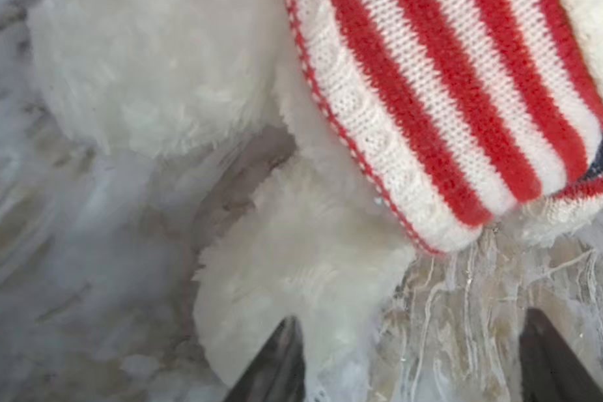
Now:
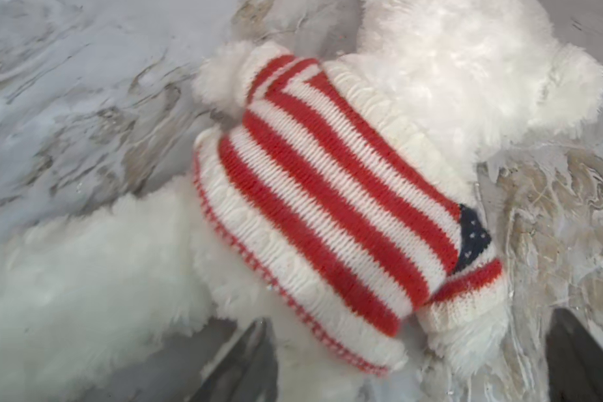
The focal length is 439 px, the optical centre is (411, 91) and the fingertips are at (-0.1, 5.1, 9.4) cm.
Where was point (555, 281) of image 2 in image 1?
[508, 280]
